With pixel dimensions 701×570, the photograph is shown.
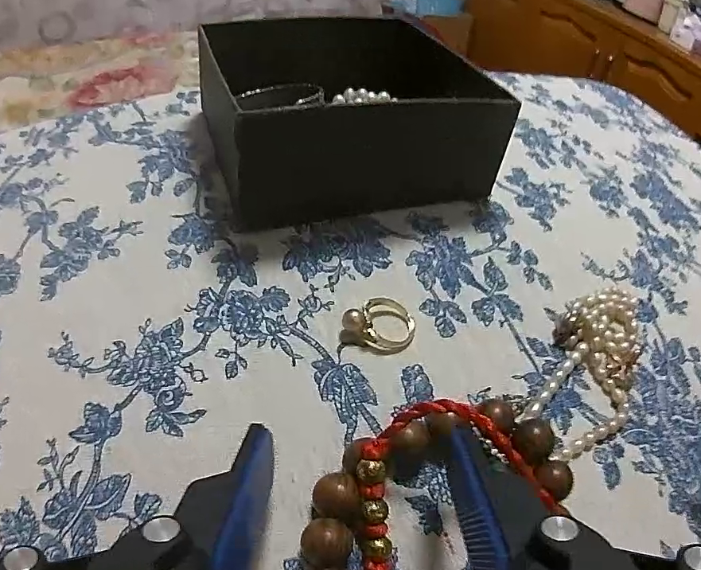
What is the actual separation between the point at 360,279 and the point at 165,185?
10.9 cm

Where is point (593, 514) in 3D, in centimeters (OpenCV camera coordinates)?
(7.8, 7.3, 13.1)

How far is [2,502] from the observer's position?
4.38 inches

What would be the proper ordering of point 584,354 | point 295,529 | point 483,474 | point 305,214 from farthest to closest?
point 305,214
point 584,354
point 295,529
point 483,474

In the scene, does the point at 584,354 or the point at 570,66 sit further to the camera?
the point at 570,66

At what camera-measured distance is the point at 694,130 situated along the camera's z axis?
1063 millimetres

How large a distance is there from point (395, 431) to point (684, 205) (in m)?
0.28

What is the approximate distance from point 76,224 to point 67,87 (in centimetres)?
100.6

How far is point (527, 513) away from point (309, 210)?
155 mm

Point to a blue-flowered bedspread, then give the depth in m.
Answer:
(44, 266), 0.179 m

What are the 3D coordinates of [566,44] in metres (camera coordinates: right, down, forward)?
(0.714, -0.813, 1.385)

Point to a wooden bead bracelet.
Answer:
(343,540)

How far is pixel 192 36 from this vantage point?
45.87 inches

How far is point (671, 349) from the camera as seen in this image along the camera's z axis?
0.608ft

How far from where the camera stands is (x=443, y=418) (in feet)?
0.42

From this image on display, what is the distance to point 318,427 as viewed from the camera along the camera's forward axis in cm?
14.6

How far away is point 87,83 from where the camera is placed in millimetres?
950

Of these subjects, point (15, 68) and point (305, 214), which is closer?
point (305, 214)

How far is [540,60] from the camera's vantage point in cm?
150.3
